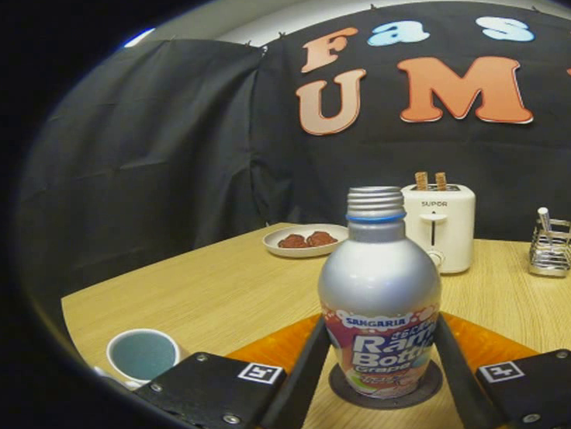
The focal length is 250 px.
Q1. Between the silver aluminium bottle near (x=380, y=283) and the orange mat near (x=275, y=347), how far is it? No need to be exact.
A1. 0.06 m

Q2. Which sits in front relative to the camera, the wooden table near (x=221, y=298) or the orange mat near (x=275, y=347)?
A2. The orange mat

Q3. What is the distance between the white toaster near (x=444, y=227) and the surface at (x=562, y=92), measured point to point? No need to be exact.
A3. 0.61 m

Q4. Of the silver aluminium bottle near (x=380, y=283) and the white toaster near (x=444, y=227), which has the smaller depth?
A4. The silver aluminium bottle

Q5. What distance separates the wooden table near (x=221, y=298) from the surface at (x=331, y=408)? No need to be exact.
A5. 0.27 m

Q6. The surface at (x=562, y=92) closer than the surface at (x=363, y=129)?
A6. Yes

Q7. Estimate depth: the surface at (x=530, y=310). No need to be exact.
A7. 0.18 m

